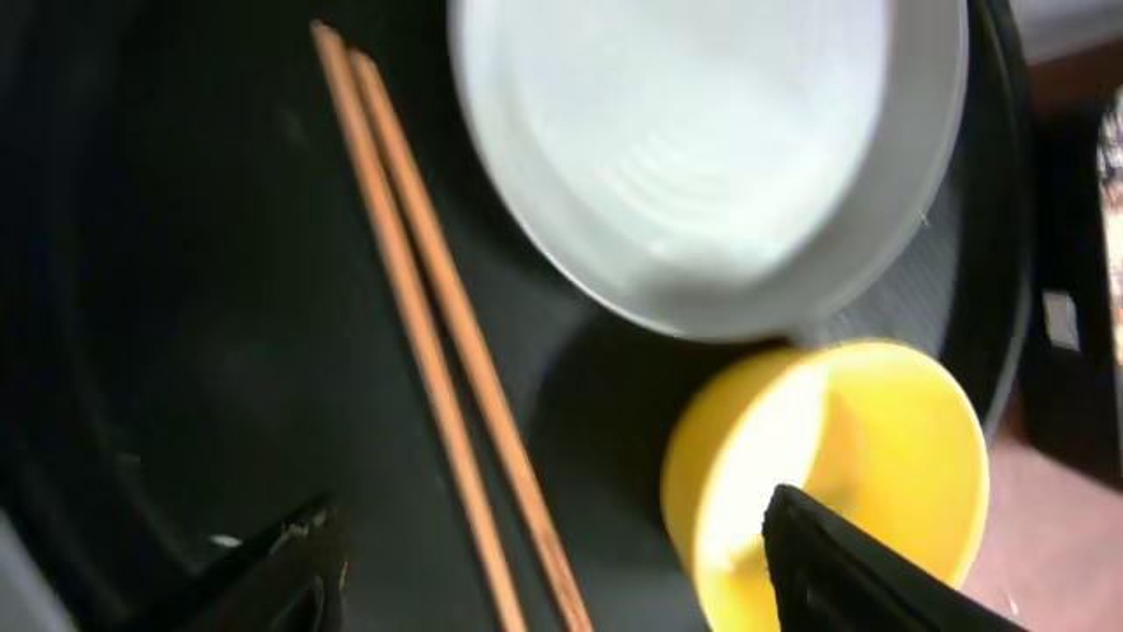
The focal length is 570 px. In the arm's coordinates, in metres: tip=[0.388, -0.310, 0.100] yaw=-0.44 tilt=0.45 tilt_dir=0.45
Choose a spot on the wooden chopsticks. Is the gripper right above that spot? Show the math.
Wooden chopsticks: pixel (434, 357)
Where the gripper would land: (473, 386)
Offset right in the picture ~ -0.013 m
Offset up in the picture ~ 0.011 m
Picture right, in the arm's axes = (cos(yaw), sin(yaw)) = (cos(-0.44), sin(-0.44)) = (0.905, -0.426)
Picture up, in the arm's axes = (-sin(yaw), cos(yaw)) = (0.426, 0.905)
Move = offset right * picture right + offset up * picture up = -0.013 * (0.905, -0.426) + 0.011 * (0.426, 0.905) = (-0.007, 0.015) m
Goal = tip + move = (0.388, -0.310) + (-0.007, 0.015) = (0.381, -0.295) m
Distance to move = sqrt((-0.007)**2 + 0.015**2) = 0.017 m
Lined up (within 0.02 m)? 0.017 < 0.02, so yes
